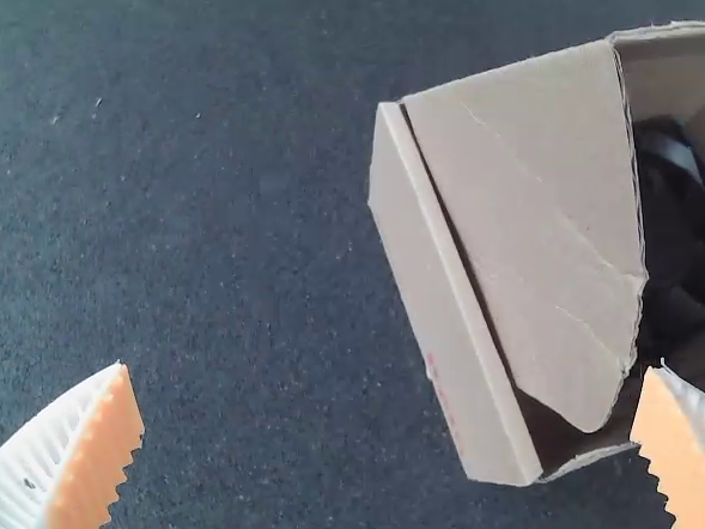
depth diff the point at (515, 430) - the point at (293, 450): -7.4 centimetres
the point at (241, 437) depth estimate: 25.3 centimetres
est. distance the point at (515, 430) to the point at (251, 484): 11.8 centimetres
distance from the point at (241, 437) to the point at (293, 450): 2.2 centimetres
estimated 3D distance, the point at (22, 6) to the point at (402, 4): 22.9 centimetres
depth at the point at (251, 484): 24.8 centimetres
